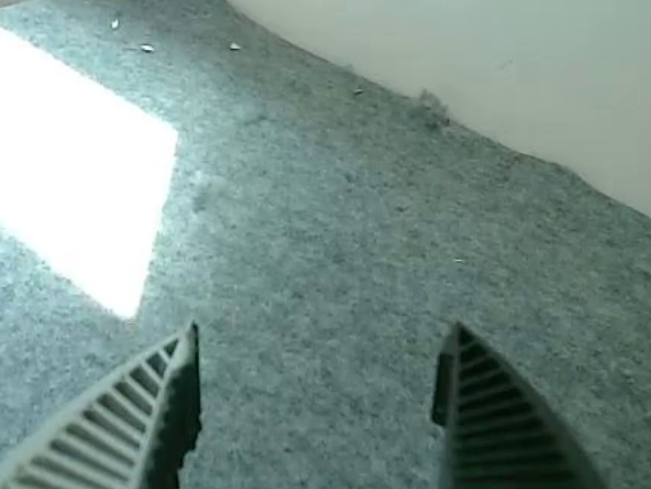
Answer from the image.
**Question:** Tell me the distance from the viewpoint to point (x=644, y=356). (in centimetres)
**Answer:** Roughly 33.4 cm from the viewpoint.

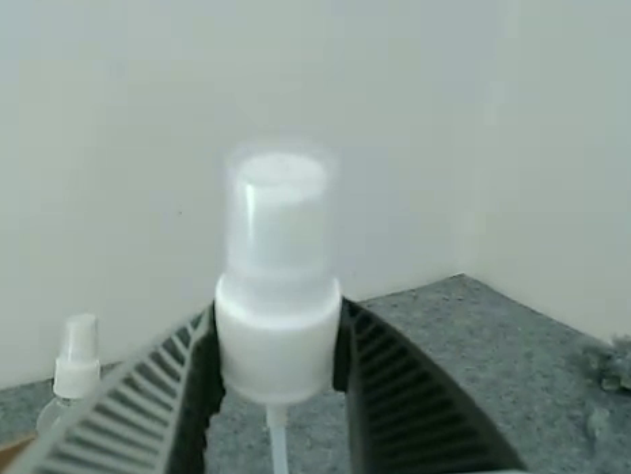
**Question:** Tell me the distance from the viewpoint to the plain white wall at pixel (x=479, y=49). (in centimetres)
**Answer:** Roughly 82.8 cm from the viewpoint.

